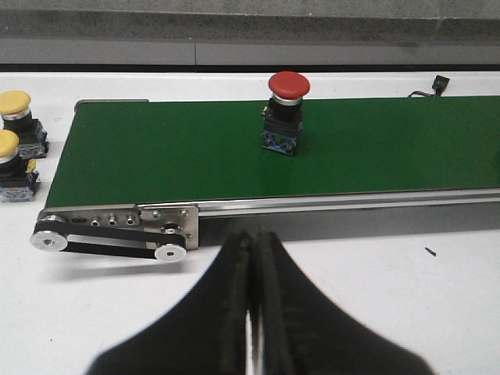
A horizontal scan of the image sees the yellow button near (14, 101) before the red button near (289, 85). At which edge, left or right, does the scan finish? Right
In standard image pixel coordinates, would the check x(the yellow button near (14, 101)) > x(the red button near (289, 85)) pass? No
